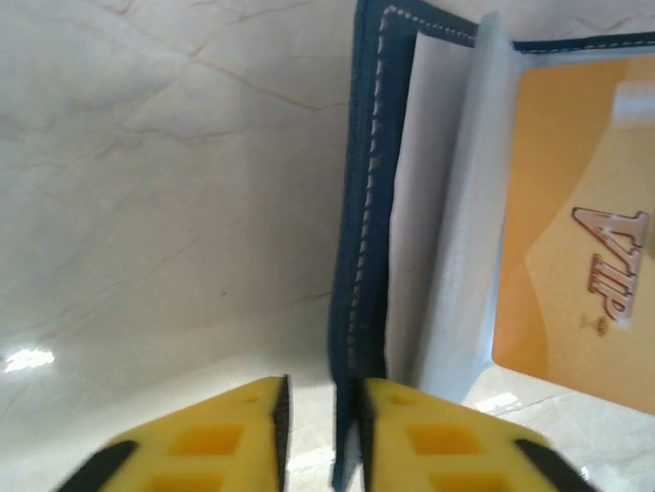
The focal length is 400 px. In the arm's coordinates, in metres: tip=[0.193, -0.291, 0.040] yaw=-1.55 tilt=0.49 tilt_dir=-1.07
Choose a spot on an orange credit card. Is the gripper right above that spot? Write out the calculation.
Orange credit card: at (570, 195)
Spot straight below the gripper: (325, 399)
Gap right in the image: about 0.062 m
Gap up in the image: about 0.045 m
Image right, in the arm's axes = (cos(yaw), sin(yaw)) = (cos(-1.55), sin(-1.55)) = (0.021, -1.000)
Image up, in the arm's axes = (-sin(yaw), cos(yaw)) = (1.000, 0.021)
Move = gap right * image right + gap up * image up = 0.062 * (0.021, -1.000) + 0.045 * (1.000, 0.021) = (0.046, -0.061) m
Target = tip + move = (0.193, -0.291) + (0.046, -0.061) = (0.239, -0.352) m
Distance to move = sqrt(0.046^2 + (-0.061)^2) = 0.076 m
Lined up (within 0.02 m)? 0.076 >= 0.02, so no
